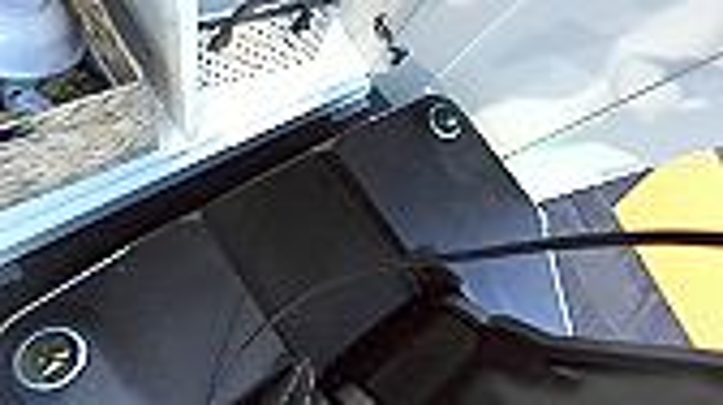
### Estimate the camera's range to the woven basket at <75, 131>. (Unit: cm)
roughly 42.6 cm

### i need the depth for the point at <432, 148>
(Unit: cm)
roughly 56.3 cm

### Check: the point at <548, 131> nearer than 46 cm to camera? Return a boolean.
false

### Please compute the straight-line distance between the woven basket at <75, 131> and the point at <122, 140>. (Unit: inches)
roughly 3.0 in

